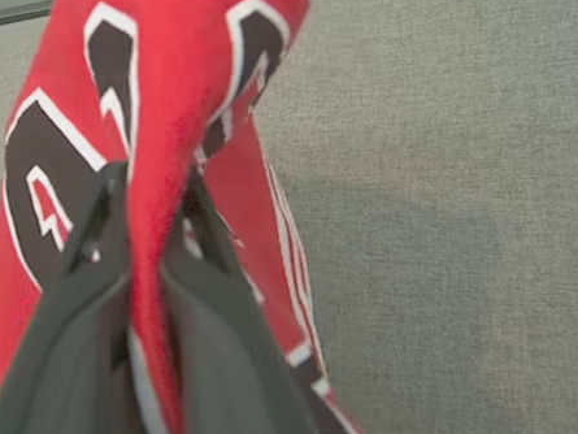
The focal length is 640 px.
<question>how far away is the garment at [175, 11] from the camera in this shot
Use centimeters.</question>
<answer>9.3 centimetres</answer>
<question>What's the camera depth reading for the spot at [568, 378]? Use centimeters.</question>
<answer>27.9 centimetres</answer>
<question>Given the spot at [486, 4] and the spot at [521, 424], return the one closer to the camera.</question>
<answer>The spot at [521, 424]</answer>
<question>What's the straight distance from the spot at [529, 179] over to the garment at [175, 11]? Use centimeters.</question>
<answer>23.9 centimetres</answer>
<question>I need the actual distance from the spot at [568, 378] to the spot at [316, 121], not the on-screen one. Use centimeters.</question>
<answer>14.7 centimetres</answer>
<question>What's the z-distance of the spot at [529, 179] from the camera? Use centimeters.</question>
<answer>30.2 centimetres</answer>
